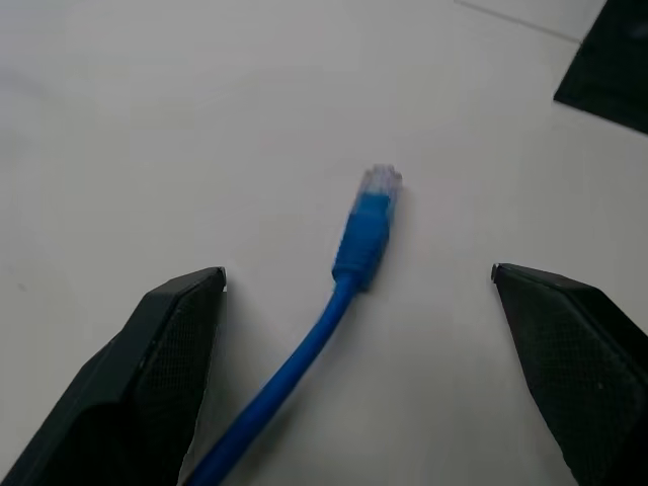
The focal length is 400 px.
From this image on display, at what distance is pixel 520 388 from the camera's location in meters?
0.092

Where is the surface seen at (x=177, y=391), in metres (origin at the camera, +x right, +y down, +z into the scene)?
(-0.025, 0.026, 0.070)

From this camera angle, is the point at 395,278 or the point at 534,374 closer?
the point at 534,374

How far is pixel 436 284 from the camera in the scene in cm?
10.8

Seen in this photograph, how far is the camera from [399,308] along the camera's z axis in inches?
4.09

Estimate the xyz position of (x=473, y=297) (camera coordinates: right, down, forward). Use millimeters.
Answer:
(41, 14, 106)

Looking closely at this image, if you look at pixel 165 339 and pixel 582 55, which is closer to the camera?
pixel 165 339

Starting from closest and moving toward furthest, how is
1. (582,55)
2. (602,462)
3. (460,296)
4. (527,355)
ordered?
(602,462) < (527,355) < (460,296) < (582,55)

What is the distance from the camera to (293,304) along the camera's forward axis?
10.5 cm

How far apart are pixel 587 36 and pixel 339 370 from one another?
168 mm

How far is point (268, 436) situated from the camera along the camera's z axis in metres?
0.087

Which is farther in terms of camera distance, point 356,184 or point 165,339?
point 356,184

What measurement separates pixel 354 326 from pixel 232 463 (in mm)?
43

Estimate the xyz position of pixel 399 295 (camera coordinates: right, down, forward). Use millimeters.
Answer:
(21, 14, 106)

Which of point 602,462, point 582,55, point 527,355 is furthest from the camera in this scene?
point 582,55

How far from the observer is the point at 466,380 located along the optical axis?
0.093 m

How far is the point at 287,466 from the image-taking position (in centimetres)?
8.4

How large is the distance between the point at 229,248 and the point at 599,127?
152mm

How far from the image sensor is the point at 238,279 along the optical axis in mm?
109

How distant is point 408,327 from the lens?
0.101 meters

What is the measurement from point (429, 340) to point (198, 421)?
57mm

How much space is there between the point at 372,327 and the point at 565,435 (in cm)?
4.5

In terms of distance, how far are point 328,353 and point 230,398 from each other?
0.082 feet
